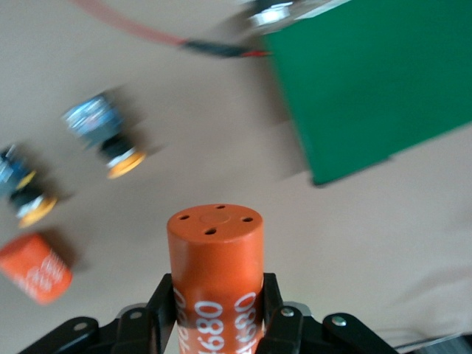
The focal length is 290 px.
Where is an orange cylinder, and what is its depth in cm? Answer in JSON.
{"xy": [215, 240], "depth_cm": 11.2}
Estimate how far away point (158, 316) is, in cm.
12.0
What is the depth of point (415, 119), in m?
0.257
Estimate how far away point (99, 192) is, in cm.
34.1
